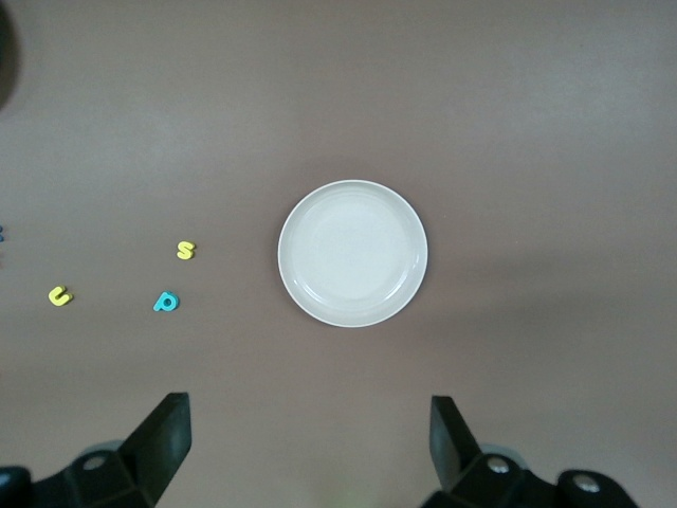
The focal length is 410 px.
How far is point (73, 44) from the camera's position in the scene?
1.694ft

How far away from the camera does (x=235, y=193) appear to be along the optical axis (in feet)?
1.803

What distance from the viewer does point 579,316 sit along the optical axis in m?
0.585

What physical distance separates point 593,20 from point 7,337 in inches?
35.58

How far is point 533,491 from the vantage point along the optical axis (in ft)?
0.330

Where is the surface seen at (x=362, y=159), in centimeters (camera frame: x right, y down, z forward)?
(2.8, -12.8, 54.5)

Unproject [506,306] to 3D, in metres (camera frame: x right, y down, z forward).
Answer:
(0.235, 0.072, 0.581)

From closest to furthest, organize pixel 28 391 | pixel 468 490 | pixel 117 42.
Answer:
pixel 468 490 → pixel 117 42 → pixel 28 391

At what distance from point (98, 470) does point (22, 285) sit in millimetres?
602

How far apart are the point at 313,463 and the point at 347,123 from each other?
49.7 cm

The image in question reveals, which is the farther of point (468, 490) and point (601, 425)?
point (601, 425)

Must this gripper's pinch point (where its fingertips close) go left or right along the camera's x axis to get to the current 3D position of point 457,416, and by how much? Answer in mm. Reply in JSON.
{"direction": "right", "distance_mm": 48}

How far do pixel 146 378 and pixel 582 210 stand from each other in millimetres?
662

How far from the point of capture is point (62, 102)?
1.730 feet

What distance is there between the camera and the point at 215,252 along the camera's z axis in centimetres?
56.2

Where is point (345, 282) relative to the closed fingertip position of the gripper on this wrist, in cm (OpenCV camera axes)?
(1.7, -2.3, 40.3)

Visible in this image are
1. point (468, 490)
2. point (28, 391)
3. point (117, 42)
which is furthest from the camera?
point (28, 391)

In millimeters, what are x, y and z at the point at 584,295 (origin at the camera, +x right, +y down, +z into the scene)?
(347, 57, 580)

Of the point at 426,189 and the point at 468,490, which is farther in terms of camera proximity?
the point at 426,189

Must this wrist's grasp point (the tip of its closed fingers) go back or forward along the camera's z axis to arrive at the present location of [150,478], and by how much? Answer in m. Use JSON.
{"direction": "back", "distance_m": 0.045}

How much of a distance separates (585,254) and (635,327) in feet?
0.447

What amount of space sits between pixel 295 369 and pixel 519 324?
329 millimetres

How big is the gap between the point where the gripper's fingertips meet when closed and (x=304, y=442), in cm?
50.2

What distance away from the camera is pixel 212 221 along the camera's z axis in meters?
0.555

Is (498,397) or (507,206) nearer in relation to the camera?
(507,206)

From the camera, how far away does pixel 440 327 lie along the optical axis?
58.4 centimetres

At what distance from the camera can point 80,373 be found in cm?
58.9
